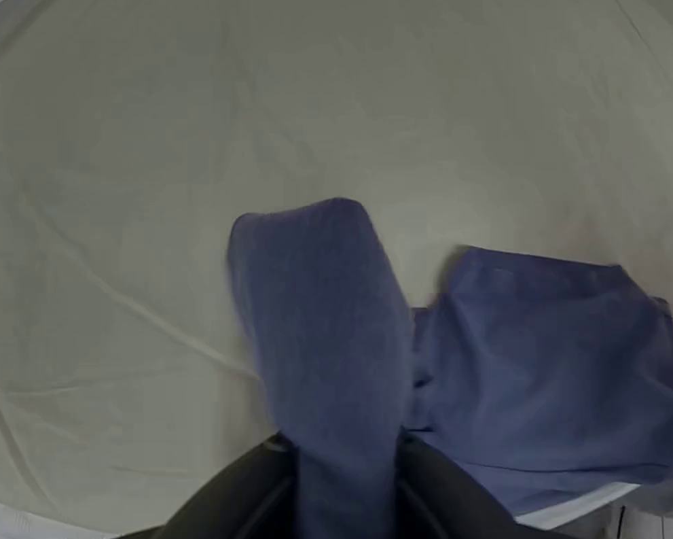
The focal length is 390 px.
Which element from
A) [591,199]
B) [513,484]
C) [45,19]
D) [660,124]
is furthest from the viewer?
[45,19]

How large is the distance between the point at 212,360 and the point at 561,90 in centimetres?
45.7

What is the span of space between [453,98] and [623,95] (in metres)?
0.255

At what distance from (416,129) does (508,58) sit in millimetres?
185

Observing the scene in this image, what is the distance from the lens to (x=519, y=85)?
369mm

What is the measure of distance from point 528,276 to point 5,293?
1.523ft

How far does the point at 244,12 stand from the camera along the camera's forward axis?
439mm

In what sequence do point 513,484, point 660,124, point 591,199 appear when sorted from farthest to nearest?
point 660,124
point 591,199
point 513,484

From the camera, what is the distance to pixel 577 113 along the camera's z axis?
354 mm

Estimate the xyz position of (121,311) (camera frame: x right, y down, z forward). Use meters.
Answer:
(-0.171, 0.035, 0.277)

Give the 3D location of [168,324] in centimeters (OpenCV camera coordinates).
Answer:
(-12.6, 4.2, 27.2)

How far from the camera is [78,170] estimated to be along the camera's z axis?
1.104ft

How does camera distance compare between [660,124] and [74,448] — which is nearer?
[74,448]

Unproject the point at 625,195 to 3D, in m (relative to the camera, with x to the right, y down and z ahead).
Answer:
(0.289, -0.071, 0.312)

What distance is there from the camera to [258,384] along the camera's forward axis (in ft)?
0.828

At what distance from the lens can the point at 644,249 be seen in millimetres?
289

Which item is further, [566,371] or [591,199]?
[591,199]

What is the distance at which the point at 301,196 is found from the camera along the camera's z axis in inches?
12.36

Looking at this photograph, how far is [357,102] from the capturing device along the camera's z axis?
356 mm

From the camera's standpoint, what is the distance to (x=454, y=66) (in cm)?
38.0

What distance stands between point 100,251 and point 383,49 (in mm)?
365

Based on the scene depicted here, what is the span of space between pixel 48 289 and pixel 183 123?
0.208m
